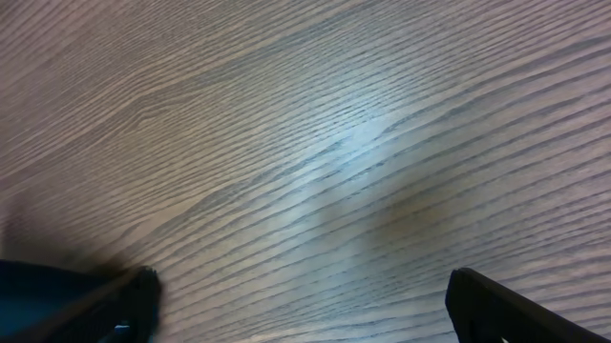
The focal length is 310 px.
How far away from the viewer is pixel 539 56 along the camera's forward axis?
19.6 centimetres

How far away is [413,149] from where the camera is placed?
0.707 feet

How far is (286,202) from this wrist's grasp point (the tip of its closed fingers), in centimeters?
14.4

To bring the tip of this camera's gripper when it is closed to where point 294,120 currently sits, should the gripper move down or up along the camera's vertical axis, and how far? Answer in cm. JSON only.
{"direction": "up", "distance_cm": 7.3}

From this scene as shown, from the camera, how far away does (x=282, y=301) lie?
0.787 ft

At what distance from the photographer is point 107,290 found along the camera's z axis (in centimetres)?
7.3

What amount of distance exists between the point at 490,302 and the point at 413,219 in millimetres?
145

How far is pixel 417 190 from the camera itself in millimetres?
215

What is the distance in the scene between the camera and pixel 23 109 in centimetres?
30.2

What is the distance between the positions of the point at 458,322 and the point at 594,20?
216 mm

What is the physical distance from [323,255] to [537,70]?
19.0cm

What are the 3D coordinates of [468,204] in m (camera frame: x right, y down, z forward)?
(0.111, 0.023, 0.207)

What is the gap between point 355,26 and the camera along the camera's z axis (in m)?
0.224

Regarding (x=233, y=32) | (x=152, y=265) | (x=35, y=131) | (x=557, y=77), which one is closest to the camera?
(x=557, y=77)

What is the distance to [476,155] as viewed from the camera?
0.675 feet

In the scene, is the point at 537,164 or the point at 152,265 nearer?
the point at 537,164

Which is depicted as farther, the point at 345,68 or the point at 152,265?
the point at 152,265

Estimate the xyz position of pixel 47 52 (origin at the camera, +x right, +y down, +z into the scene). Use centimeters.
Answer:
(-24.5, -11.3, 29.4)

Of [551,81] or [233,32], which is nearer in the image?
[551,81]

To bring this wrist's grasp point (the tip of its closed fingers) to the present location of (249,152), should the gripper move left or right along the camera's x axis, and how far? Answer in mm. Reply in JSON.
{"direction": "left", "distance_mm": 42}

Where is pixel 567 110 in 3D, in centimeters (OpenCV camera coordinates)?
(16.7, -3.7, 19.3)

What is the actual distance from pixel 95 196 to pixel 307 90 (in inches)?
8.55

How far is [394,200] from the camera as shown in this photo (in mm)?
219

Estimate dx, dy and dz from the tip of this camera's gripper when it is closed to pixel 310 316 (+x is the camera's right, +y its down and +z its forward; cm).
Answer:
(0.6, 7.7, 14.0)

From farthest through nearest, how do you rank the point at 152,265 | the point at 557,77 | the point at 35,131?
the point at 35,131 > the point at 152,265 > the point at 557,77

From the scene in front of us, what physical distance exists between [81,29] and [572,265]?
431 mm

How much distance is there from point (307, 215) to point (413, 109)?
0.355ft
